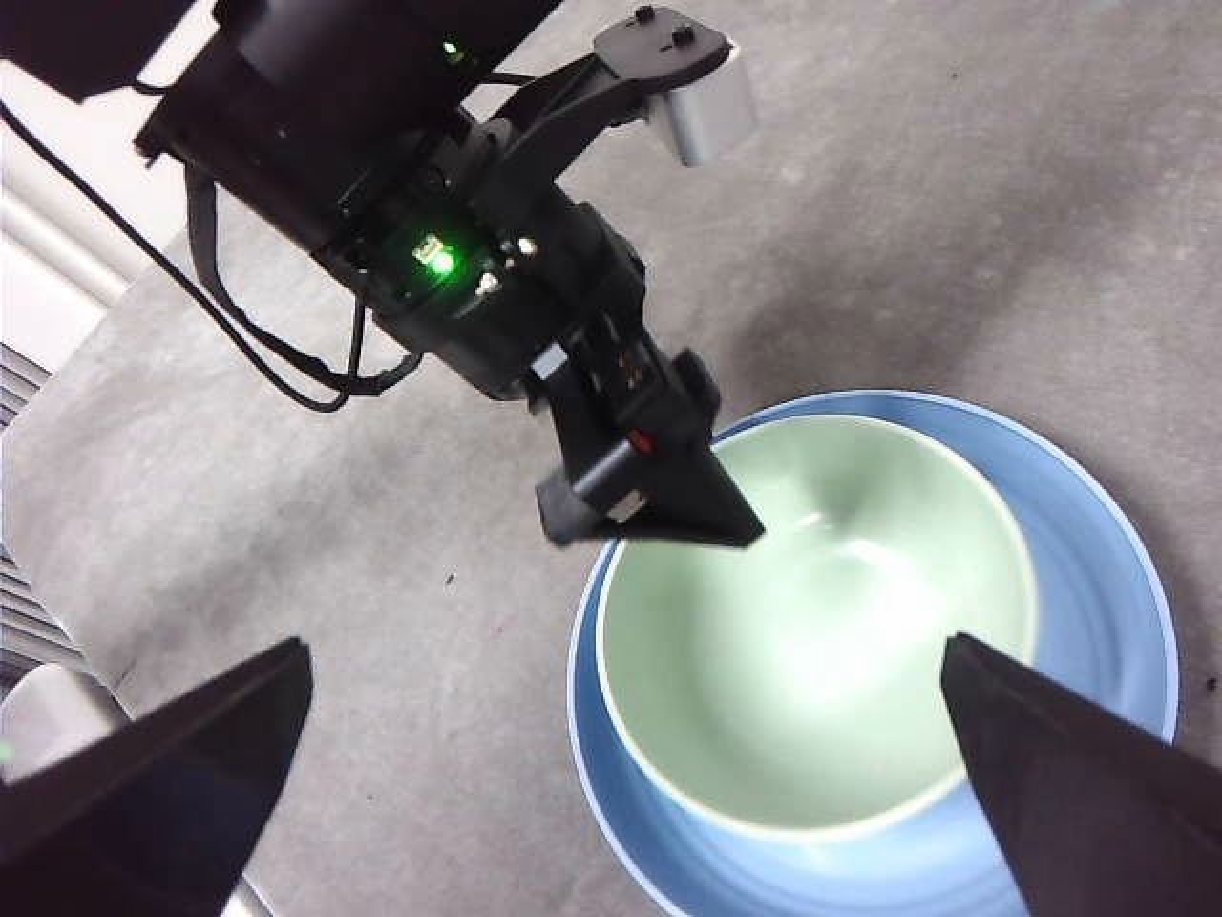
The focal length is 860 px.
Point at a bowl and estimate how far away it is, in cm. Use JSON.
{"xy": [821, 633], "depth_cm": 31.7}
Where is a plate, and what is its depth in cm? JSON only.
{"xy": [1108, 575], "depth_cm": 27.6}
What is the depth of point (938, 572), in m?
0.307
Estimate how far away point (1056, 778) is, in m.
0.094
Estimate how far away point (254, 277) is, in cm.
63.2
